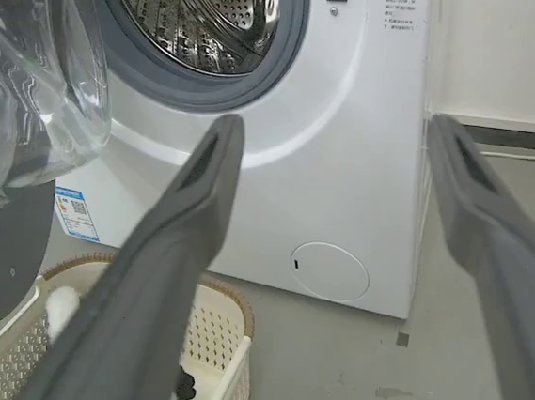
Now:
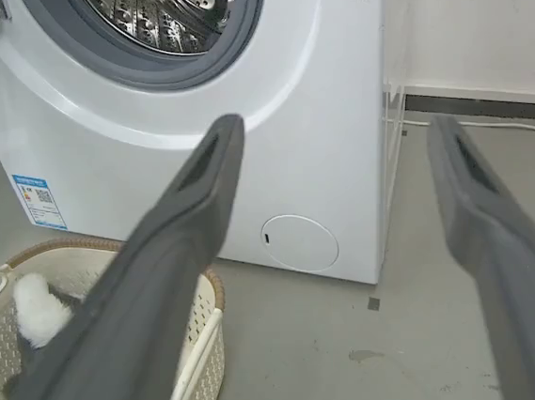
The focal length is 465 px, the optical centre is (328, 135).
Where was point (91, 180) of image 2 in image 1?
[126, 195]
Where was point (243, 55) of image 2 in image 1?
[283, 80]
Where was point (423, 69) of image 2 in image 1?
[462, 97]
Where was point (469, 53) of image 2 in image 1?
[508, 83]
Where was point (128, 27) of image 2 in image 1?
[168, 45]
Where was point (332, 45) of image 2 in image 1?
[374, 75]
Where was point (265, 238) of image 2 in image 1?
[295, 264]
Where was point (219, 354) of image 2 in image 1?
[245, 383]
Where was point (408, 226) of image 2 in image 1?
[439, 259]
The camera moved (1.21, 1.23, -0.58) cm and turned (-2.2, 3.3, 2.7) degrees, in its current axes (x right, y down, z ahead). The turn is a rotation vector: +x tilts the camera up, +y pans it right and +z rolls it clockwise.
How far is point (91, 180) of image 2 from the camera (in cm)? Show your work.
In image 1: (126, 195)
Lens distortion: small
Corrected for the turn = (126, 195) rotated by (2.2, -3.3, -2.7) degrees = (97, 189)
Shift in y = 189 − 180 = 9 px, too small to triangulate
Depth ≈ 70.2 cm
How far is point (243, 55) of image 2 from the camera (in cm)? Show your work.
In image 1: (283, 80)
Lens distortion: small
Corrected for the turn = (283, 80) rotated by (2.2, -3.3, -2.7) degrees = (252, 64)
Shift in x = 252 − 243 = 9 px, too small to triangulate
Depth ≈ 55.3 cm
